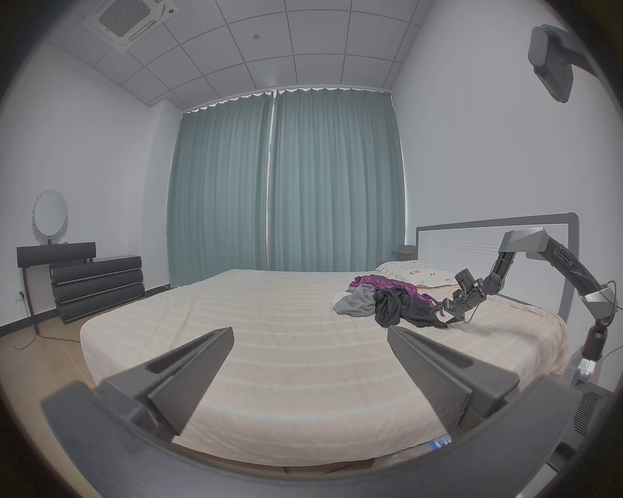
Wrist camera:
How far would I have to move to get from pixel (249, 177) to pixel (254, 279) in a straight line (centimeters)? ~135.0 centimeters
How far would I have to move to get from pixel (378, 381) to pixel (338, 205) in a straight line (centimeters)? ~180.0 centimeters
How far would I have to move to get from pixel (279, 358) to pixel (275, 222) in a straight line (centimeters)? ~169.0 centimeters
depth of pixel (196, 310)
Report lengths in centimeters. About 65.6 centimeters.
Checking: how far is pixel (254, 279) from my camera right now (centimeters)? It's roughly 129.9 centimeters from the lens.
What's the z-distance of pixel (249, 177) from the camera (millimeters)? Roughly 1936 millimeters from the viewpoint.
